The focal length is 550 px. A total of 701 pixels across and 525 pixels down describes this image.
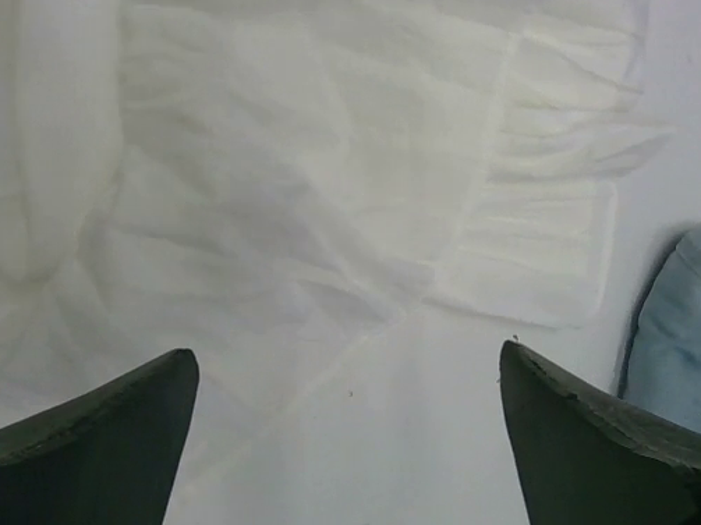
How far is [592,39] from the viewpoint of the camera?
1.060ft

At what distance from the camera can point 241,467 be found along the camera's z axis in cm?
27.6

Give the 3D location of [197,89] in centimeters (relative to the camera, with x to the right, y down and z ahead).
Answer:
(-6.1, -6.9, 22.8)

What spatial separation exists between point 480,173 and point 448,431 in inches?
6.13

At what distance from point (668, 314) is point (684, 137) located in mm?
125

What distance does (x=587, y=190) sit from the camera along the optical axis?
0.348 meters

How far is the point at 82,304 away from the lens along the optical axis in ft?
0.737

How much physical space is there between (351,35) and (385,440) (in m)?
0.213

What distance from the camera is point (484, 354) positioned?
337mm

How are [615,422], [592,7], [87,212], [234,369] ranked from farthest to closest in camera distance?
[592,7] > [234,369] > [87,212] > [615,422]

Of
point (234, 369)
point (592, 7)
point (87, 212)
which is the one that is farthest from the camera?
point (592, 7)

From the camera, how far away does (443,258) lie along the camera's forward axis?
1.002 feet

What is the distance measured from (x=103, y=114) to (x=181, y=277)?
0.071 m

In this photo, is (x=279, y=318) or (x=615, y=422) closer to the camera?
(x=615, y=422)

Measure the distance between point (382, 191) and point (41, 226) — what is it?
0.489 feet

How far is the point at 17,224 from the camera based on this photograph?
20.8 cm

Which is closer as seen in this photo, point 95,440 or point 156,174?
point 95,440

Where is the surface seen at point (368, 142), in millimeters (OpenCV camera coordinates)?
(9, -57, 268)

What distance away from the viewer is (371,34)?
0.257 metres

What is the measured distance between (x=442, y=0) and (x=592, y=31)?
4.29 inches

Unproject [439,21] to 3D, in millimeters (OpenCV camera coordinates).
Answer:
(44, -117, 273)

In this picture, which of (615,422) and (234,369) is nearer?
(615,422)

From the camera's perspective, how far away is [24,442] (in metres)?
0.086
